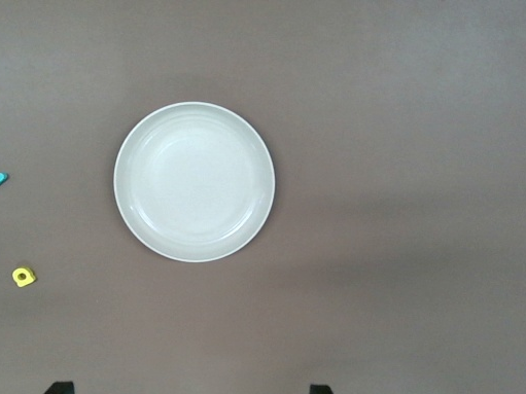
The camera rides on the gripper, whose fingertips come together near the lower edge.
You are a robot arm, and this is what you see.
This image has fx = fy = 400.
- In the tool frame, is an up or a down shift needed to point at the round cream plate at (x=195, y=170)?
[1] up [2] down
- 1
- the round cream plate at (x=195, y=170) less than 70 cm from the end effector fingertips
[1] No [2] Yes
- 2
